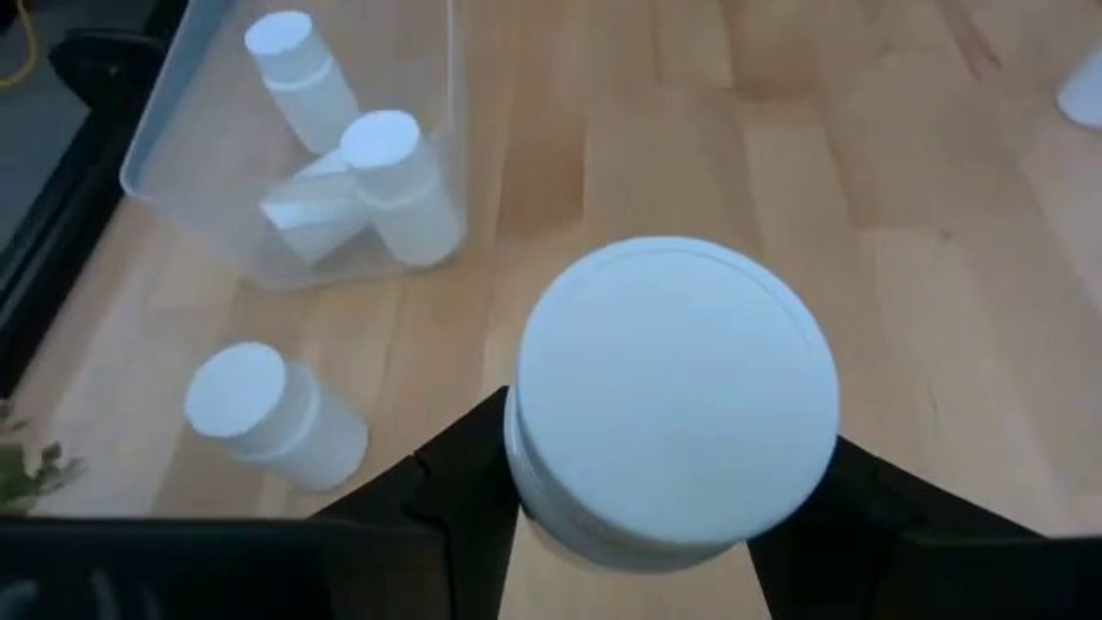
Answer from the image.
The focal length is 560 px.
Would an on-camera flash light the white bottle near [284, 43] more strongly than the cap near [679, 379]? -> no
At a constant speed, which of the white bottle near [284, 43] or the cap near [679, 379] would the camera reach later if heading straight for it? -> the white bottle
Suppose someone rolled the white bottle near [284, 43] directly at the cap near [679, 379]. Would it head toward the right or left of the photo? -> right
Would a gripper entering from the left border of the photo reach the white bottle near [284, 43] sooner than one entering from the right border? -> yes
